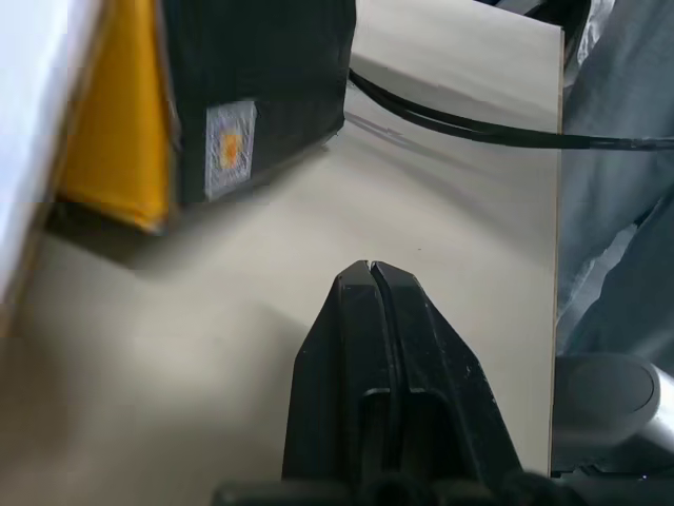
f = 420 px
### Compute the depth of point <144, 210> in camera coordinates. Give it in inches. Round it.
about 5 in

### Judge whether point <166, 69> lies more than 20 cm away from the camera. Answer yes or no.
no

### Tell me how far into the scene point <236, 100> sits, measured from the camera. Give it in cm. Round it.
about 13 cm

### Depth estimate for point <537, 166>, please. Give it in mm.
about 259 mm

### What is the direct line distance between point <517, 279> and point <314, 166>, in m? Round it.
about 0.11 m

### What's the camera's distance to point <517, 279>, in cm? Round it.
about 19 cm

